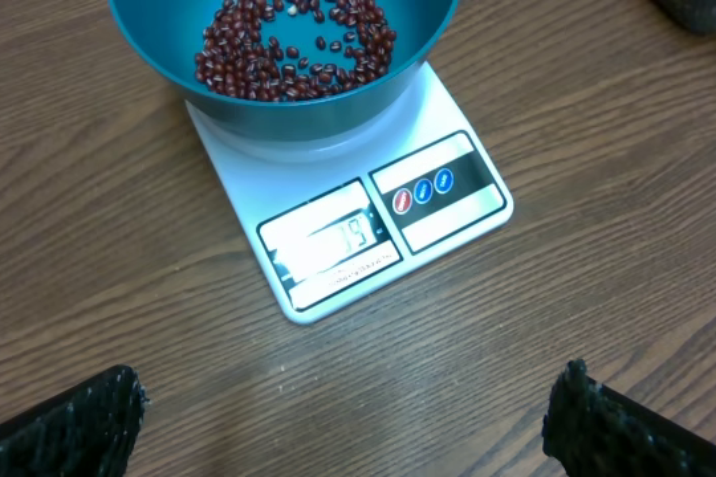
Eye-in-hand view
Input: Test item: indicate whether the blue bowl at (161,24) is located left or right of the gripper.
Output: left
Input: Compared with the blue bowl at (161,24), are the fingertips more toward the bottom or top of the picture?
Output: bottom
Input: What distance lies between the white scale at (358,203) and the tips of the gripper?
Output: 16.5 cm
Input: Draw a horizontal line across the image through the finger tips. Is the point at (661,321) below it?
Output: no
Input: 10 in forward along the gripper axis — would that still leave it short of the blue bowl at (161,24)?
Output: no
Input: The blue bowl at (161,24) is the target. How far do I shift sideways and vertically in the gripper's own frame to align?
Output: left by 9.9 cm; up by 7.5 cm
